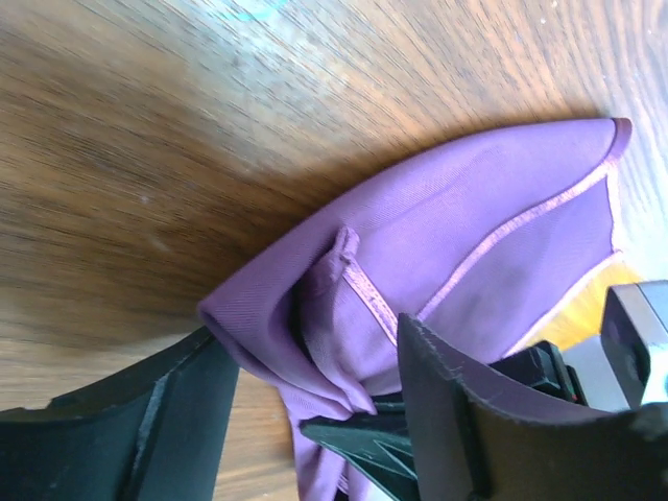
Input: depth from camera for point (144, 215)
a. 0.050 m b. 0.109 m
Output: b
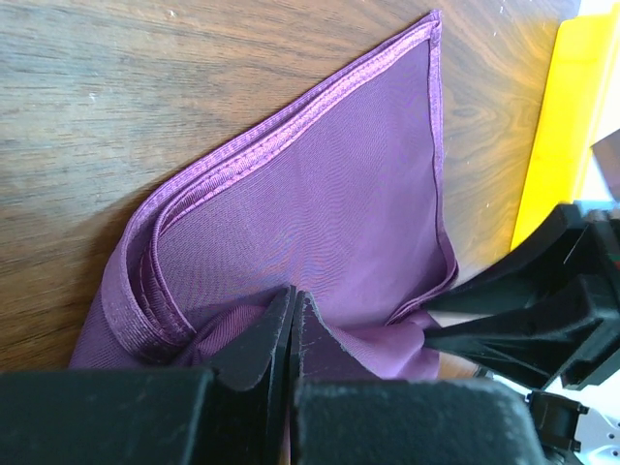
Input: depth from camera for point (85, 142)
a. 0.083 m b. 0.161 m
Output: a
